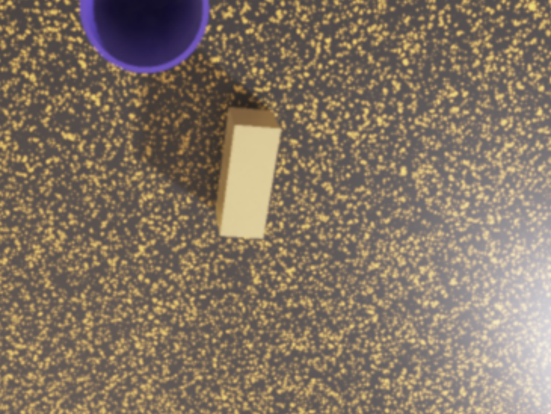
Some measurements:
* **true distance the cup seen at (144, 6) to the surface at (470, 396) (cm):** 45.6
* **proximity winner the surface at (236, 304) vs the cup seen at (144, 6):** cup seen at (144, 6)
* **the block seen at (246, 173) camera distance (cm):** 49.2
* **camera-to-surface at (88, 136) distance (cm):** 50.4
